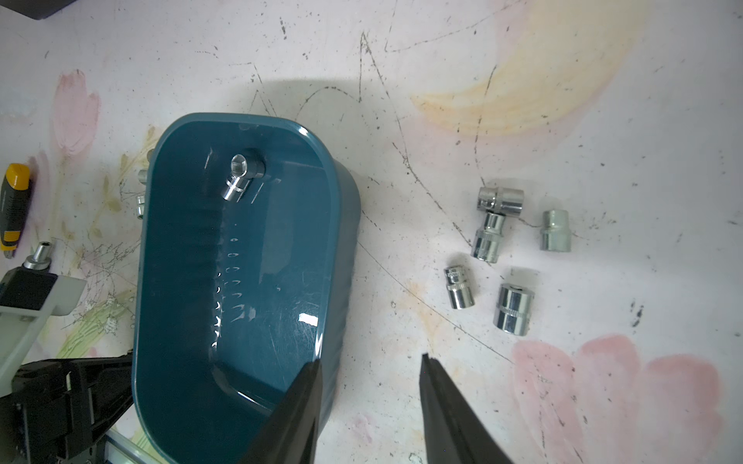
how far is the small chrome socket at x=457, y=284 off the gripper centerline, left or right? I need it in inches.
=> Right 2.3 in
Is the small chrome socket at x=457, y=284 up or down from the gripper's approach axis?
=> Down
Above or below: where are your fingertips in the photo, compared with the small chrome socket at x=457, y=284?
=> Below
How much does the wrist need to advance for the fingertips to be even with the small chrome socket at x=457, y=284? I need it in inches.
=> 3.1 in
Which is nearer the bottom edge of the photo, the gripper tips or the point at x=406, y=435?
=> The point at x=406, y=435
